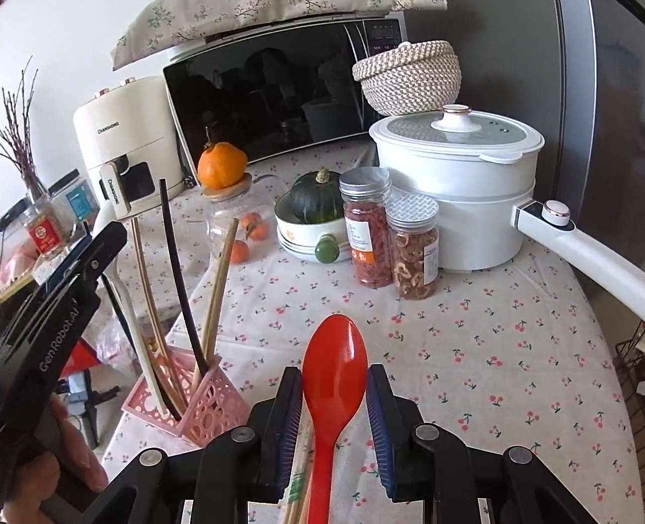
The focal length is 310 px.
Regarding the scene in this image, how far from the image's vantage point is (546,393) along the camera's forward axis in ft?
0.746

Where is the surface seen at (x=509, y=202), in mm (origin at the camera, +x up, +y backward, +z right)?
(74, -306, 212)

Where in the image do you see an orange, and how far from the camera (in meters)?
(222, 165), 0.426 meters

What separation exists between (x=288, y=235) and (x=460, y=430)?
33.5 cm

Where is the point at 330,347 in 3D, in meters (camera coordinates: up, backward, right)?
(-0.033, -0.118, 0.003)

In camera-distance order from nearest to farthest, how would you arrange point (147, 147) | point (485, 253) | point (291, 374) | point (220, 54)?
point (291, 374), point (485, 253), point (220, 54), point (147, 147)

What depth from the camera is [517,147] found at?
269mm

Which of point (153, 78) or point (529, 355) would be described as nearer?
point (529, 355)

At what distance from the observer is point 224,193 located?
44.9 centimetres

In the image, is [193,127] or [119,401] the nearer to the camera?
[193,127]

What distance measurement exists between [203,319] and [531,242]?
1.664ft

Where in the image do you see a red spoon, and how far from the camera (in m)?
[332, 396], 0.111 m

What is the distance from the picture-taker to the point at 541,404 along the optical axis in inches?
8.73

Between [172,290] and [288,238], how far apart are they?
1.260 ft

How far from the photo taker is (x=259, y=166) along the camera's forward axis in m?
0.608

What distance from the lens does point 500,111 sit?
516mm

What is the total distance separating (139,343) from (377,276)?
0.939ft

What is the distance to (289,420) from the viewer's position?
0.285ft

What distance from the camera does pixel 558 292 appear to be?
1.050ft

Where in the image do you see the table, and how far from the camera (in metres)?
(510, 345), 0.285 metres
